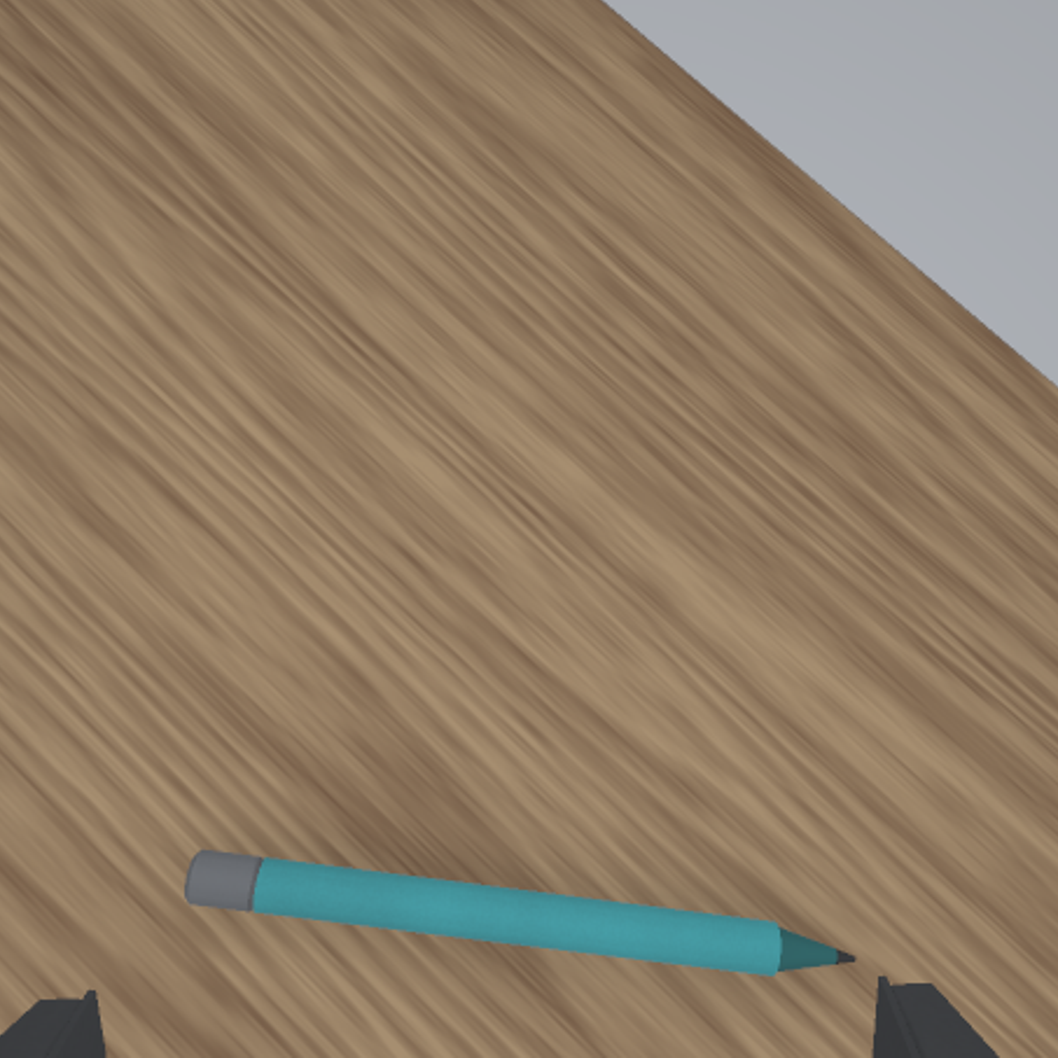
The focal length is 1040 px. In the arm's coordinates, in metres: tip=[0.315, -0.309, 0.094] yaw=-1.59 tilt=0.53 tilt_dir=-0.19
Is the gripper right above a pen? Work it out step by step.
Pen: at (500, 914)
Where the gripper would land: (482, 927)
Error right in the image ≈ 0.004 m
Error up in the image ≈ 0.003 m
Image right, in the arm's axes = (cos(yaw), sin(yaw)) = (cos(-1.59), sin(-1.59)) = (-0.019, -1.000)
Image up, in the arm's axes = (-sin(yaw), cos(yaw)) = (1.000, -0.019)
Move = error right × image right + error up × image up = 0.004 × (-0.019, -1.000) + 0.003 × (1.000, -0.019) = (0.003, -0.004) m
Target = tip + move = (0.315, -0.309) + (0.003, -0.004) = (0.318, -0.313) m
Distance to move = √(0.003² + (-0.004)²) = 0.005 m
Lined up (within 0.02 m)? 0.005 < 0.02, so yes
